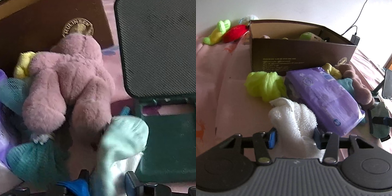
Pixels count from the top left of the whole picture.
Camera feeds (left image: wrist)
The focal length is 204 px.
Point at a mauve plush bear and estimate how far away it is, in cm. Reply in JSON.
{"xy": [71, 84], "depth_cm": 19.8}
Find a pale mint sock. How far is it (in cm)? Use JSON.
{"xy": [122, 144], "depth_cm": 13.8}
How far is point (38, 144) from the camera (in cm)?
18.5
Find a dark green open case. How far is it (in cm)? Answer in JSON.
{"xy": [171, 122], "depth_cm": 19.2}
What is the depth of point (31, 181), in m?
0.174
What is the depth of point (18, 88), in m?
0.194
